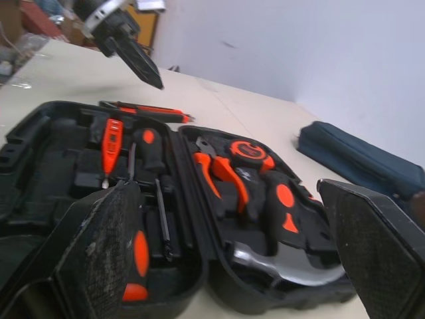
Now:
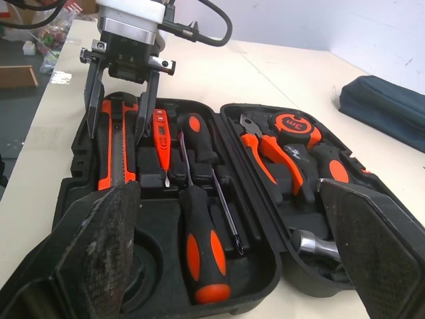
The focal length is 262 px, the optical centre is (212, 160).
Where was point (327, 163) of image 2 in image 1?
[275, 187]
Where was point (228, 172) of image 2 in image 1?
[172, 182]
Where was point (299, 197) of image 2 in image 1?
[243, 215]
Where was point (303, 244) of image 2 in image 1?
[236, 256]
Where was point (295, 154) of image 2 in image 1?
[246, 176]
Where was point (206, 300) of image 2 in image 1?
hidden
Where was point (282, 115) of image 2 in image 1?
[239, 142]
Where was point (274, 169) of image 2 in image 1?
[221, 186]
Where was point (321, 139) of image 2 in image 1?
[274, 167]
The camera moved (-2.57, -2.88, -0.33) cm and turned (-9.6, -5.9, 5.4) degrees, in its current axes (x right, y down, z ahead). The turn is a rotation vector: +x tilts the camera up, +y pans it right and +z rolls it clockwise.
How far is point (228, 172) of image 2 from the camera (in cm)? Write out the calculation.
In image 1: (172, 182)
Lens distortion: small
Corrected for the turn = (172, 182) rotated by (9.6, 5.9, -5.4) degrees = (199, 140)
Parallax in y = 140 − 172 = -32 px
Pixels from centre = 140 − 160 = -20 px
Depth = (focal length × move down − pixels from centre × move ahead) / parallax = (262 × (-2.88) − (-20) × (-0.33)) / (-32) = (-754.56 − 6.6) / (-32) = -761.16 / (-32) = 23.8 cm
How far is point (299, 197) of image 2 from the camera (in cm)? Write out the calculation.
In image 1: (243, 215)
Lens distortion: small
Corrected for the turn = (243, 215) rotated by (9.6, 5.9, -5.4) degrees = (273, 167)
Parallax in y = 167 − 197 = -30 px
Pixels from centre = 167 − 160 = 7 px
Depth = (focal length × move down − pixels from centre × move ahead) / parallax = (262 × (-2.88) − 7 × (-0.33)) / (-30) = (-754.56 − (-2.31)) / (-30) = -752.25 / (-30) = 25.1 cm
